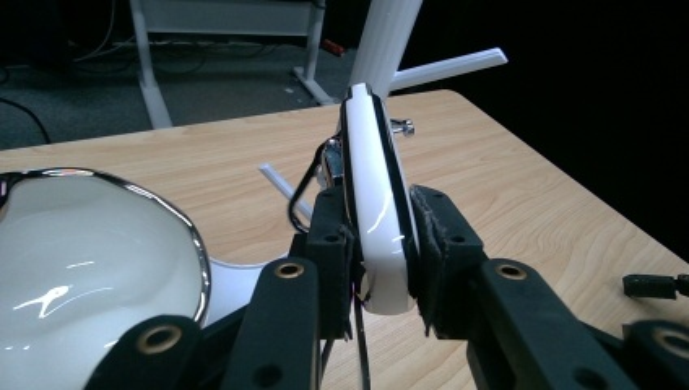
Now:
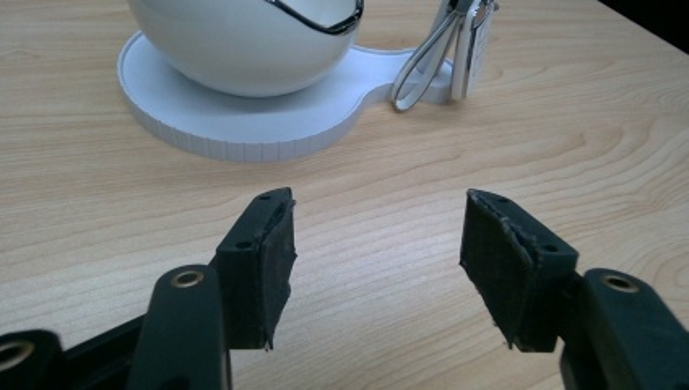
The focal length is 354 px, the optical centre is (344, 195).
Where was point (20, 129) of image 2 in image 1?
out of view
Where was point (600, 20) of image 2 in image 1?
[485, 137]
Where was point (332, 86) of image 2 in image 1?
hidden
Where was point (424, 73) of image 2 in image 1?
hidden
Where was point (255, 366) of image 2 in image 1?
out of view
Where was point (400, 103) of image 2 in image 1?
hidden
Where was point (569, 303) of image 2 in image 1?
on the gripper
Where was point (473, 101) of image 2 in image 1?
hidden
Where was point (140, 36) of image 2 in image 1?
out of view
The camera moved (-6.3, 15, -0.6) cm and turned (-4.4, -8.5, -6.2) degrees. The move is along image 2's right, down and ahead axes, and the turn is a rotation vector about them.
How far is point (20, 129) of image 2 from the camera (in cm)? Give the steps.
Match in image 1: out of view, so can't triangulate
Estimated depth ≈ 19.8 cm
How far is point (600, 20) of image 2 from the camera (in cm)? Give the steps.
Match in image 1: (485, 137)
Lens distortion: small
Without the rotation = (485, 137) rotated by (4.4, 8.5, 6.2) degrees = (561, 123)
Shift in y = 123 - 20 = 103 px
Pixels from centre = 123 - 195 = -72 px
Depth = (focal length × move down - pixels from centre × move ahead) / shift = (354 × 15 - (-72) × (-0.6)) / 103 = (5310 - 43.2) / 103 = 5266.8 / 103 = 51.1 cm
